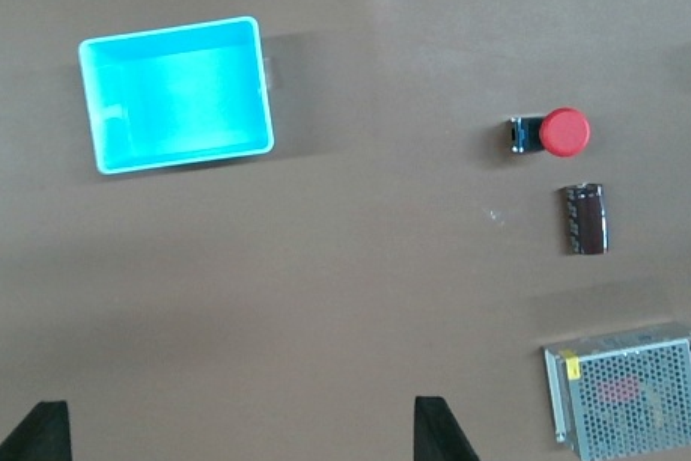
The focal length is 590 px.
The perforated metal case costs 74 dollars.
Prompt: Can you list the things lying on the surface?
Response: Blue tray, red button, dark cylinder, perforated metal case

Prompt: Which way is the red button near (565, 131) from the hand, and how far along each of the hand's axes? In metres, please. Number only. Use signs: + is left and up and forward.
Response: (-0.231, 0.083, 0.298)

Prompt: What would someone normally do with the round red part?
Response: Press it as a button

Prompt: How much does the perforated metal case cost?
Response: The perforated metal case costs 74 dollars.

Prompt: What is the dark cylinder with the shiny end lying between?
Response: The red button and the metal case

